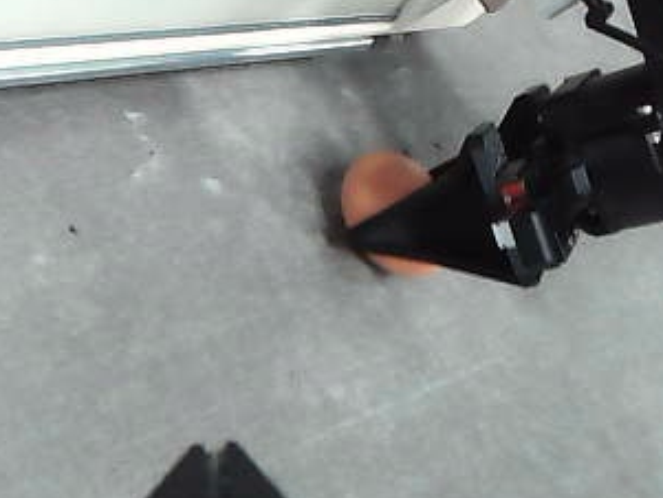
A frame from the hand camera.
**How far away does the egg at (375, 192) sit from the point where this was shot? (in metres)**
0.443 metres

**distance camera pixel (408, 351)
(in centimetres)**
44.0 centimetres

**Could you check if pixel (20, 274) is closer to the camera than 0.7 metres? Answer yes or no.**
yes

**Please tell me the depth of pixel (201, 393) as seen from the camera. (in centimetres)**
37.2 centimetres

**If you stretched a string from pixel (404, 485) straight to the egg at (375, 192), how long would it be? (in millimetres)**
125 millimetres

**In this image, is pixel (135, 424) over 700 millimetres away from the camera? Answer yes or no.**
no

